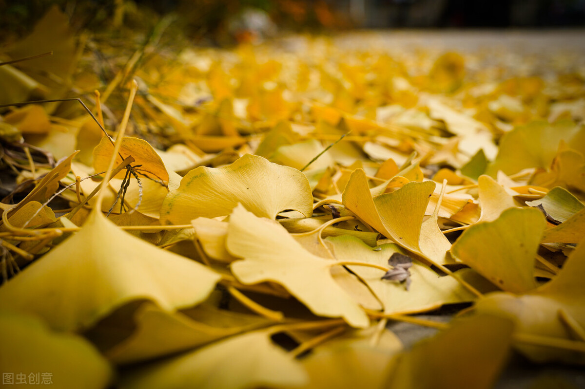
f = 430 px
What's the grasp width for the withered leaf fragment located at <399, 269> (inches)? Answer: ~0.5in
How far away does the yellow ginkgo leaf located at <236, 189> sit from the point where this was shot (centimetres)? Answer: ~17.3cm
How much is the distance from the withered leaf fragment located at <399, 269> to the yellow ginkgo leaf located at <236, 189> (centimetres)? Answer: ~7.0cm
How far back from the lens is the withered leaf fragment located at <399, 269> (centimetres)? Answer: ~16.1cm
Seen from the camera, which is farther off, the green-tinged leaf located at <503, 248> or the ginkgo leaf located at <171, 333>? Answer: The green-tinged leaf
